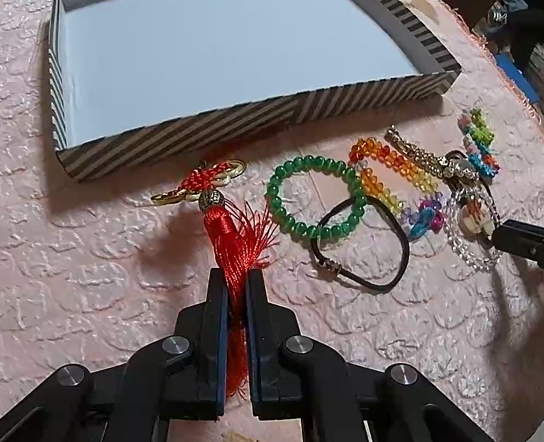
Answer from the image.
**How far away from the viewer does the red tassel at <235, 239> sit? [m]**
0.132

**is the striped box at <237, 118> nearer to camera compared to the surface at <41, 374>**
no

**Between the surface at <100, 360> and the surface at <5, 90>, which is at greater depth?**
surface at <5, 90>

**how far away is the striped box at <237, 118> from the surface at <380, 280>
[m]**
0.130

**What's the 3D distance the surface at <41, 374> to the surface at <276, 178>? [m]**
0.180

**Please tell me the depth of the surface at <199, 154> as seen from the camera. [m]**
0.207

**Depth reading at the surface at <276, 178>? [m]**
0.208

